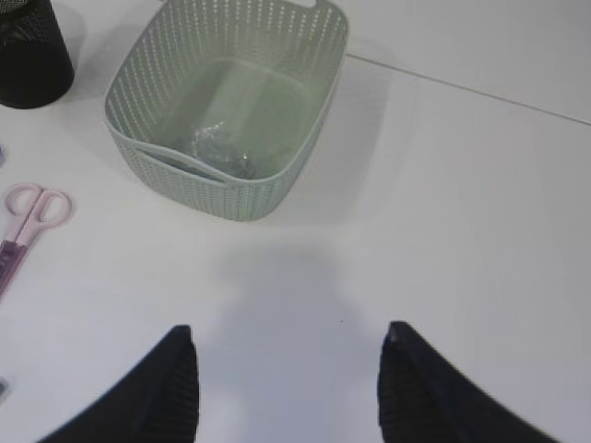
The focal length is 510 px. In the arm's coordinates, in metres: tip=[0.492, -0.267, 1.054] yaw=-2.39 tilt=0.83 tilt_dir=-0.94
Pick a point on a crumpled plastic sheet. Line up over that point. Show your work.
Crumpled plastic sheet: pixel (222, 149)
Going straight down, the gripper lands at: (232, 411)
Offset right in the image: about -0.015 m
Offset up in the image: about 0.227 m
Image right, in the arm's axes = (cos(yaw), sin(yaw)) = (cos(-2.39), sin(-2.39)) = (-0.731, -0.683)
Image up, in the arm's axes = (-sin(yaw), cos(yaw)) = (0.683, -0.731)
Move = offset right * image right + offset up * image up = -0.015 * (-0.731, -0.683) + 0.227 * (0.683, -0.731) = (0.166, -0.156) m
Target = tip + move = (0.492, -0.267) + (0.166, -0.156) = (0.658, -0.423) m
Length of the move = sqrt(0.166^2 + (-0.156)^2) = 0.228 m
Lined up to begin with (within 0.02 m)? 0.228 >= 0.02, so no
